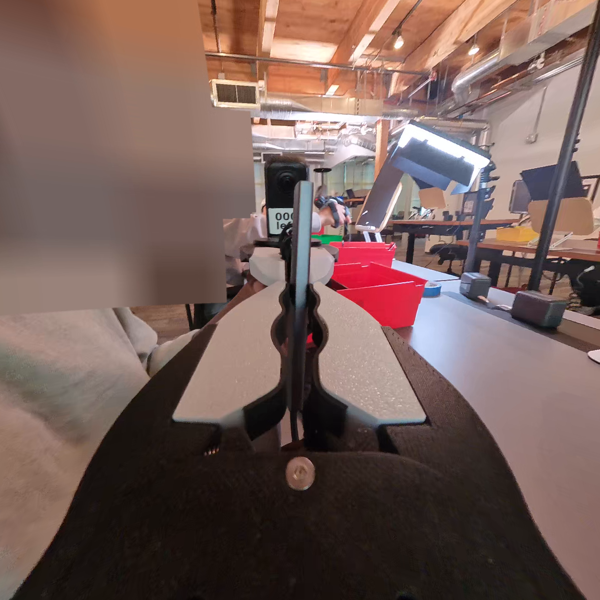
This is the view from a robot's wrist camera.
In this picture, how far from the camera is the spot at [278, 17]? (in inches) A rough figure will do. Roughly 132 inches.
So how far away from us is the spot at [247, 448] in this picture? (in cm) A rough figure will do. Roughly 6 centimetres.
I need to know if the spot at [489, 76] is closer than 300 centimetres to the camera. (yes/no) No.
